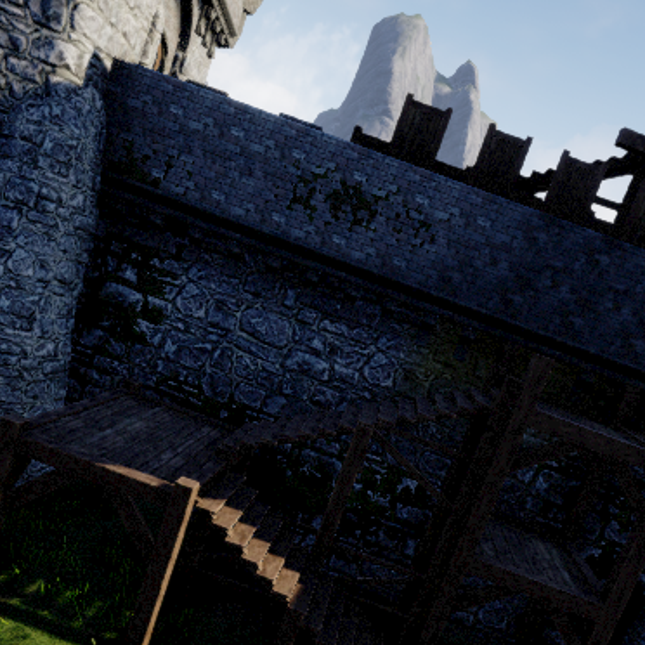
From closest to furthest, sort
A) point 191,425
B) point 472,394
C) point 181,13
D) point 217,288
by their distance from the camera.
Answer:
1. point 472,394
2. point 191,425
3. point 217,288
4. point 181,13

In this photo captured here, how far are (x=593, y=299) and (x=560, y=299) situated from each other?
744 millimetres

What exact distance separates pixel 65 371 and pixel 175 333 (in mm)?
2742

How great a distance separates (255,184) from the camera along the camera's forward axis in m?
13.4

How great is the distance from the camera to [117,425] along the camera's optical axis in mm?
10908

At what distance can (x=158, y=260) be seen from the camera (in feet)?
47.3

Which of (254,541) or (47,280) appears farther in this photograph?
(47,280)

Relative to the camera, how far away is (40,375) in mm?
12924

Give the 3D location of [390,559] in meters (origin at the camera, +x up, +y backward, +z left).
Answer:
(-6.22, -13.86, -1.82)

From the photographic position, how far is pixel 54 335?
1301 cm

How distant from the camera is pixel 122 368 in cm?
1469

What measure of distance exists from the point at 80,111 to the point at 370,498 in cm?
1096

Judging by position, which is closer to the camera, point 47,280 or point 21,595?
point 21,595

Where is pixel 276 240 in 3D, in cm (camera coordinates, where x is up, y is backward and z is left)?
(185, -1343, 101)

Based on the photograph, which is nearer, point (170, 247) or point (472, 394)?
point (472, 394)

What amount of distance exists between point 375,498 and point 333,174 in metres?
8.01

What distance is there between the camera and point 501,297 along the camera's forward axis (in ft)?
41.6

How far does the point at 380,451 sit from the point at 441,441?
5.11ft

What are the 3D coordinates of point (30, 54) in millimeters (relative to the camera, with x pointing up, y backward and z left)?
(5266, -12284, 5766)

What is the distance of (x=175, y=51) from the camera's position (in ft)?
60.4

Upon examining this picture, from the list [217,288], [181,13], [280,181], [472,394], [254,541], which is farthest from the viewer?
[181,13]

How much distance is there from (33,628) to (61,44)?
36.2 feet

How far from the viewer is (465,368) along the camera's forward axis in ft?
43.8
